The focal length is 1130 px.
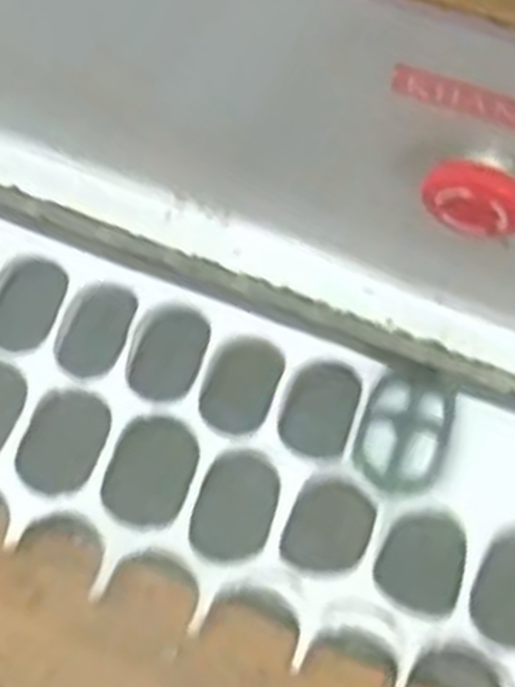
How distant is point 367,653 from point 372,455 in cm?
9.6

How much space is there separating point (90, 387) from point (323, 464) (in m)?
0.127

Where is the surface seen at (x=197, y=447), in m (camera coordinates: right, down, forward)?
(-0.031, 0.053, 0.573)

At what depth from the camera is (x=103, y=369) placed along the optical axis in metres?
0.590

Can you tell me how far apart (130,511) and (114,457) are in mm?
29

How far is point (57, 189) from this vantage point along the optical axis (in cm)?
57.1

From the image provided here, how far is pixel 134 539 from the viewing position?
1.837ft

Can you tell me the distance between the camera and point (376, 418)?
578 mm

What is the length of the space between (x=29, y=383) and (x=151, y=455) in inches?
3.02

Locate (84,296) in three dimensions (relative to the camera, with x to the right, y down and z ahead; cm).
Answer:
(-9.3, -2.5, 60.5)

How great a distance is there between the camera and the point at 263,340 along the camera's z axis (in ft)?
1.944

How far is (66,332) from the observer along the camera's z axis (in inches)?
23.63

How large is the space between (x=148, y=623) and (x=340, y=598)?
0.336 feet

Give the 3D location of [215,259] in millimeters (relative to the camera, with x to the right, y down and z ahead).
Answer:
(-21, -41, 557)

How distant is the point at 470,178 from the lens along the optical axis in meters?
0.416

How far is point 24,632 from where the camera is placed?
55.8 cm

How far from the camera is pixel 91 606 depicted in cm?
56.2
